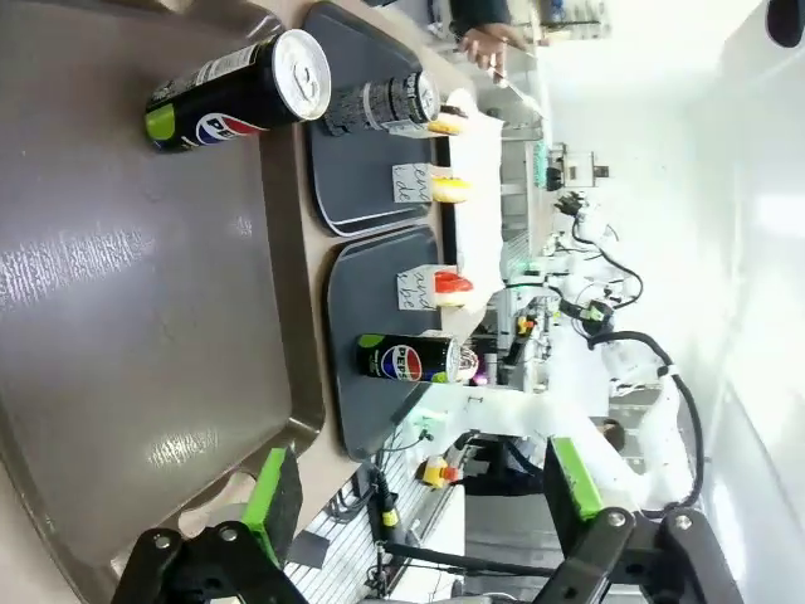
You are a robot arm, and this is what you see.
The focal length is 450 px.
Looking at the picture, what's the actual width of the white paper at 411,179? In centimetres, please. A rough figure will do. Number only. 5
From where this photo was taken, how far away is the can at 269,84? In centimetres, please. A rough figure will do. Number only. 19
